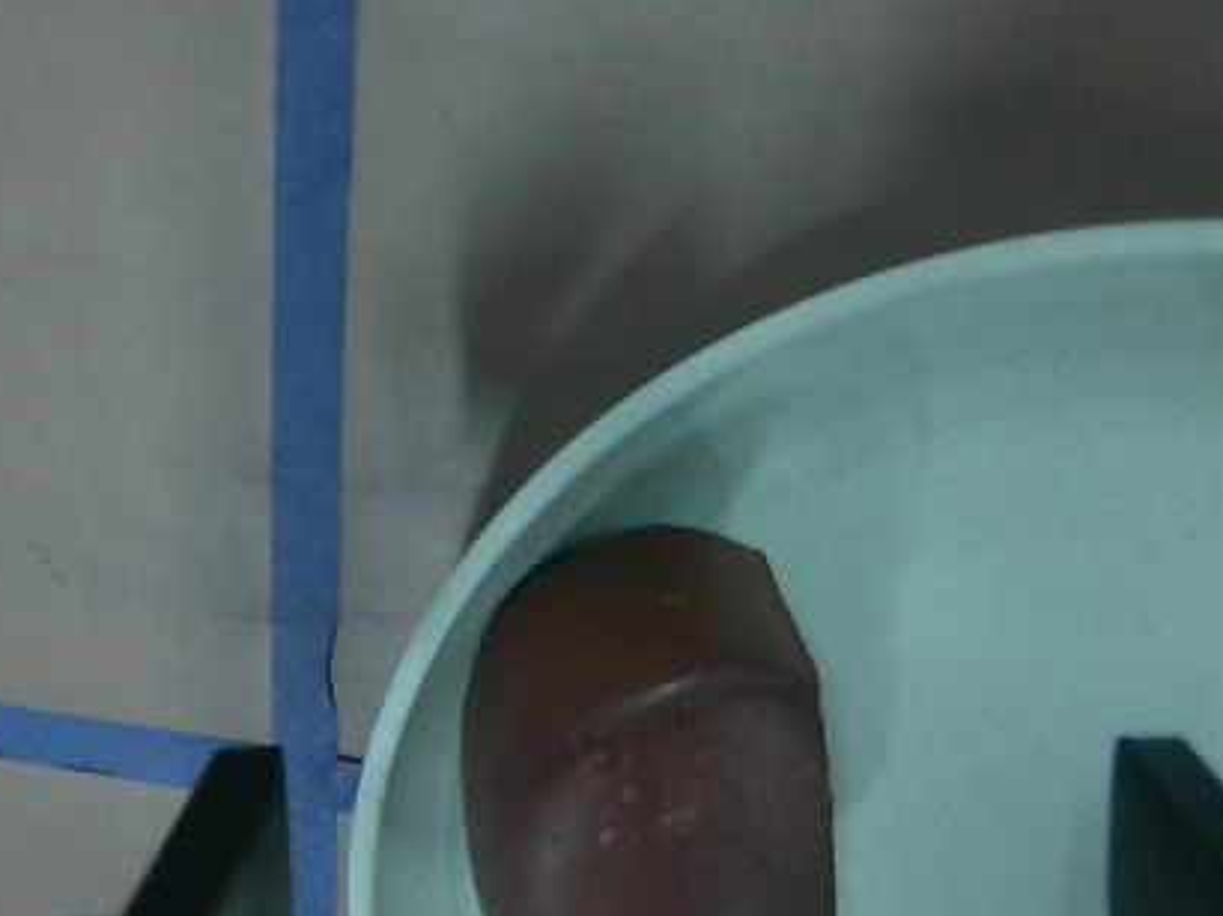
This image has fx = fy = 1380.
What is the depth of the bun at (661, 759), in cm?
15.9
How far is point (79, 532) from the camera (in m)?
0.199
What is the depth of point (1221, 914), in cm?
12.0
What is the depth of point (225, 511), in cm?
19.4
